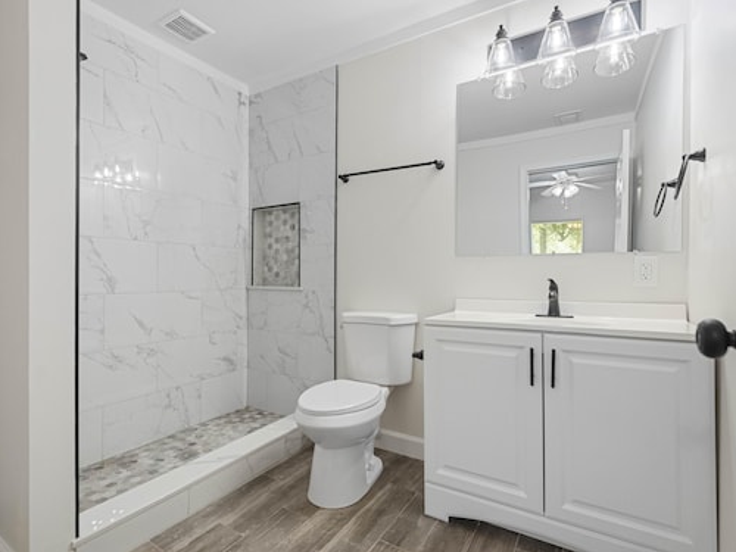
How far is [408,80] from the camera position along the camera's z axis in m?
2.36

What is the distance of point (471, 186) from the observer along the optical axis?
218 centimetres

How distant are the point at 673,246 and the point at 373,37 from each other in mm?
1951

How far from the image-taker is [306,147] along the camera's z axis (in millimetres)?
2730

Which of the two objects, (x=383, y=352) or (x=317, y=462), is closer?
(x=317, y=462)

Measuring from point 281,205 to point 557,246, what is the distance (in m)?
1.80

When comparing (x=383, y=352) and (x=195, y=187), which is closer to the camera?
(x=383, y=352)

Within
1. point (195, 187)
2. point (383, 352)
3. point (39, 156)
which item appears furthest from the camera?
point (195, 187)

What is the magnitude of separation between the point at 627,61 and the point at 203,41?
2331 mm

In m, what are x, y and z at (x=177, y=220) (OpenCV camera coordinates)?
(-1.24, -0.36, 2.54)

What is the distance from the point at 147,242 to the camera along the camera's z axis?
237cm

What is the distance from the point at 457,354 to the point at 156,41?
8.33ft

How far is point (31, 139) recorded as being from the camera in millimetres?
1227

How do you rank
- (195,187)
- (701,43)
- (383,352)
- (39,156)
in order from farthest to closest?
(195,187), (383,352), (701,43), (39,156)

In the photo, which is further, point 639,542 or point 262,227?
point 262,227

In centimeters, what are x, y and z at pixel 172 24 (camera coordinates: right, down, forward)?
(-114, -146, 228)

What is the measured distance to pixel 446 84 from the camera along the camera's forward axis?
7.38 ft

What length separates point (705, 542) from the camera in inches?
51.3

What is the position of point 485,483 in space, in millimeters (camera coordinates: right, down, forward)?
(469, 841, 1641)

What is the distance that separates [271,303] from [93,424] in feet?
4.15

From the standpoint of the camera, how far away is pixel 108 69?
7.21 feet

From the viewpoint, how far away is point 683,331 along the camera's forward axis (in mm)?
1404

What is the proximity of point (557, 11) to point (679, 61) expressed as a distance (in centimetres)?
54
